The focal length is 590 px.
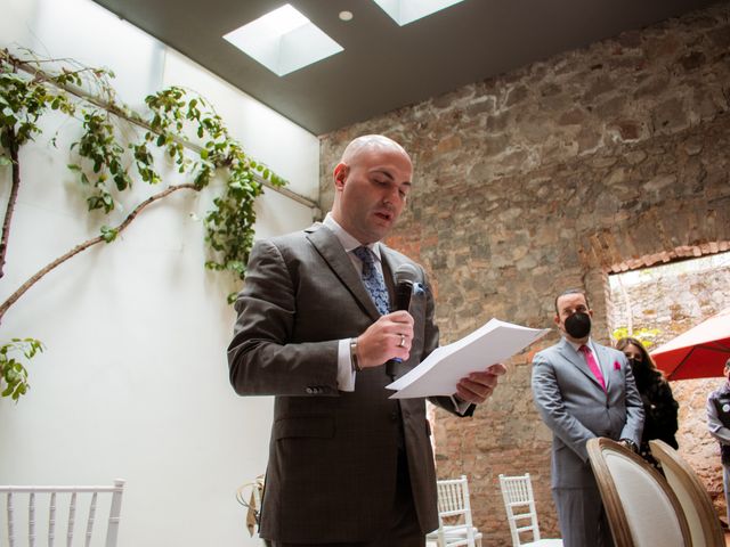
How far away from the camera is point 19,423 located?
3438 millimetres

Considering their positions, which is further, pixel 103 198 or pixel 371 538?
pixel 103 198

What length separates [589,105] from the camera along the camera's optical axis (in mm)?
4879

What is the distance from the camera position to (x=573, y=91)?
4969 millimetres

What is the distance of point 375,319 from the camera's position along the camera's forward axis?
4.31 feet

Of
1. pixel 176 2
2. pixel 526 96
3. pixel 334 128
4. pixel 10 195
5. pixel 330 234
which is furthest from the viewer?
pixel 334 128

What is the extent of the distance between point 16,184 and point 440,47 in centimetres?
333

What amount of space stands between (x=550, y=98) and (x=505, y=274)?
1556 millimetres

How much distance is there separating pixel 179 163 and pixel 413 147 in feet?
7.35

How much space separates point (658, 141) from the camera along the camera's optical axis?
4512mm

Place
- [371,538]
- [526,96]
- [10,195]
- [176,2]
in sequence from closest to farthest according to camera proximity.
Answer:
[371,538], [10,195], [176,2], [526,96]

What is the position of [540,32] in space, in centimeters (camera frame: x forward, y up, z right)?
(478, 194, 141)

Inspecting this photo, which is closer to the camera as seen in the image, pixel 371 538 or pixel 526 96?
pixel 371 538

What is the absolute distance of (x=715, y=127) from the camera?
14.1 feet

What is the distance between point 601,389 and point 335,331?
2.31 metres

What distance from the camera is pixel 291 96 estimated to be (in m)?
5.58

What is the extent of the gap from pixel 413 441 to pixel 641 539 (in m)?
0.51

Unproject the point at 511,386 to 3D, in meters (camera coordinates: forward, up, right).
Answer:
(4.75, -0.91, 1.17)

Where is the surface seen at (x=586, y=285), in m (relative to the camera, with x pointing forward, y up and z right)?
(4.61, -0.09, 1.72)

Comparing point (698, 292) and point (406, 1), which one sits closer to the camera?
point (406, 1)

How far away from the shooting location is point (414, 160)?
18.8 ft

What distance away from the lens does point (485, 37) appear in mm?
4812

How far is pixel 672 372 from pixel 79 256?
3.97 m
